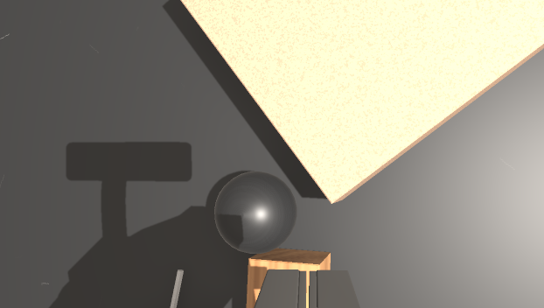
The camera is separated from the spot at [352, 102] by 24.7 cm.
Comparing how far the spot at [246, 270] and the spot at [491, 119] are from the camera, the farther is the spot at [246, 270].
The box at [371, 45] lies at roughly 24.6 cm from the camera.
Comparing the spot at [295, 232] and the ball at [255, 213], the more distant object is the spot at [295, 232].
